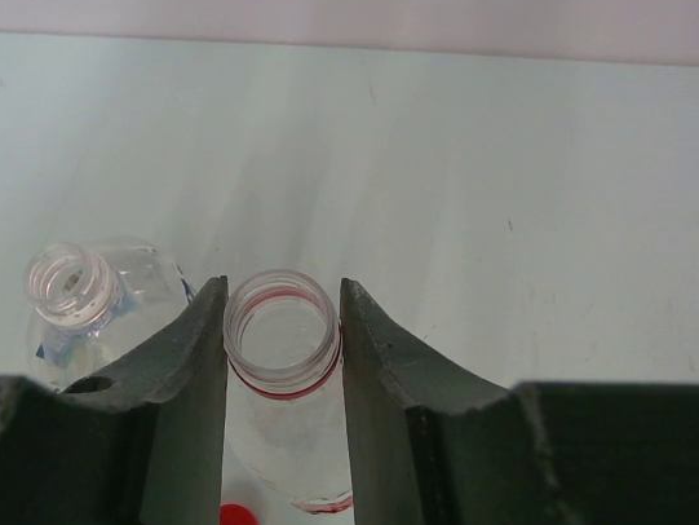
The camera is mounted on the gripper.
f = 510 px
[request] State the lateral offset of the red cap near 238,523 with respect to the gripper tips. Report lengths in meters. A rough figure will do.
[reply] 0.03 m left.
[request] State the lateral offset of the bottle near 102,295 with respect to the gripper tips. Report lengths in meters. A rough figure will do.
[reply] 0.07 m left.
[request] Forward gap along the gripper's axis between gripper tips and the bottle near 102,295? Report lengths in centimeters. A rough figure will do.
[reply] 2 cm.
